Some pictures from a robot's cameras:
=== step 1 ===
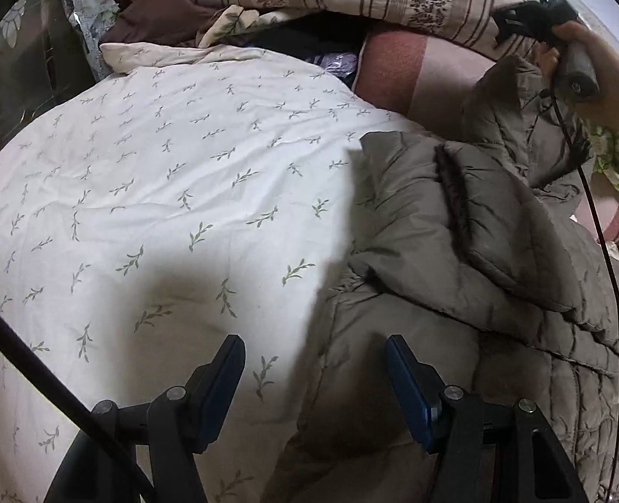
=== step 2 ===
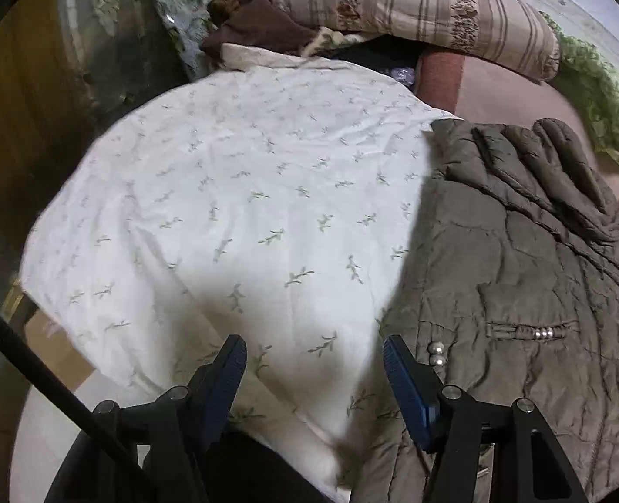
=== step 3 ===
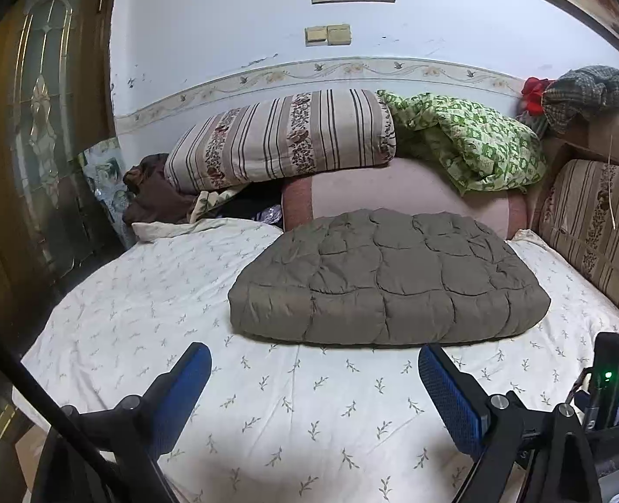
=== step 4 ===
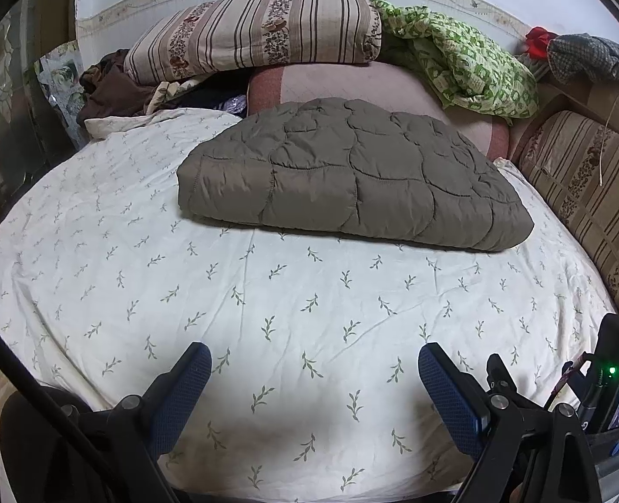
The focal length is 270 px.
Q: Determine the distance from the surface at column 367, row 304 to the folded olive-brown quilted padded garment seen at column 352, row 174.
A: The distance from the surface at column 367, row 304 to the folded olive-brown quilted padded garment seen at column 352, row 174 is 14.9 cm.
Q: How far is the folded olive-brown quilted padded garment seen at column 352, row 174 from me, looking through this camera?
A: The camera is separated from the folded olive-brown quilted padded garment seen at column 352, row 174 by 30.4 cm.
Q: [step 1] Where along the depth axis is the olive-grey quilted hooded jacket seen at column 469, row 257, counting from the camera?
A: The distance from the camera to the olive-grey quilted hooded jacket seen at column 469, row 257 comes out to 14.3 cm.
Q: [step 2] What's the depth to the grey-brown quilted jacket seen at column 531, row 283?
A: From where the picture was taken, the grey-brown quilted jacket seen at column 531, row 283 is about 20.0 cm away.
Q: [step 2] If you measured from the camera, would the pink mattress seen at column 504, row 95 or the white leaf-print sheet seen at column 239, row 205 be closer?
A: Measured from the camera, the closer of the pink mattress seen at column 504, row 95 and the white leaf-print sheet seen at column 239, row 205 is the white leaf-print sheet.
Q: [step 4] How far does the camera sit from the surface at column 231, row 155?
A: From where the picture was taken, the surface at column 231, row 155 is about 31.5 cm away.
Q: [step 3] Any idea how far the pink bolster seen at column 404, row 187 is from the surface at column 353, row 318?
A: The real-world distance between the pink bolster seen at column 404, row 187 and the surface at column 353, row 318 is approximately 52.0 cm.
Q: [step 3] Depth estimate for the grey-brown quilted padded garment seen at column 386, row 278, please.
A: Seen from the camera, the grey-brown quilted padded garment seen at column 386, row 278 lies at a depth of 36.3 cm.
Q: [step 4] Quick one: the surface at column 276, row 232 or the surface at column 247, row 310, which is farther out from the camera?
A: Measured from the camera, the farther of the surface at column 247, row 310 and the surface at column 276, row 232 is the surface at column 276, row 232.
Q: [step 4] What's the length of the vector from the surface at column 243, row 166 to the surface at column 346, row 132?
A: The direct distance between the surface at column 243, row 166 and the surface at column 346, row 132 works out to 15.2 cm.
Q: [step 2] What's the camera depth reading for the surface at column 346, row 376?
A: The estimated depth of the surface at column 346, row 376 from the camera is 17.6 cm.
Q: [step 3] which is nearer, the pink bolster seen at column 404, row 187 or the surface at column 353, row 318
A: Between the pink bolster seen at column 404, row 187 and the surface at column 353, row 318, the one closer to the camera is the surface at column 353, row 318.
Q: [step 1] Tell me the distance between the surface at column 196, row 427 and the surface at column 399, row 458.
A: The surface at column 196, row 427 and the surface at column 399, row 458 sit about 9.5 cm from each other.
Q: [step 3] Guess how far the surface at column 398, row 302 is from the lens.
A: The distance between the lens and the surface at column 398, row 302 is 34.0 cm.
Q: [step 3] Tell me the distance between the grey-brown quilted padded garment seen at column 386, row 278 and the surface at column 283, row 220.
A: Going straight from the grey-brown quilted padded garment seen at column 386, row 278 to the surface at column 283, row 220 covers 54.7 cm.
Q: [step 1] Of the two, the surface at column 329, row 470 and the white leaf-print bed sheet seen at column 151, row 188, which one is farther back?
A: Ranking the surface at column 329, row 470 and the white leaf-print bed sheet seen at column 151, row 188 by depth, the farther comes out as the white leaf-print bed sheet seen at column 151, row 188.
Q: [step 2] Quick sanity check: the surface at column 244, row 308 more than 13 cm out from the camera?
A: Yep.
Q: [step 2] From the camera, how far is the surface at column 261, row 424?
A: The picture puts the surface at column 261, row 424 at a depth of 15.2 cm.
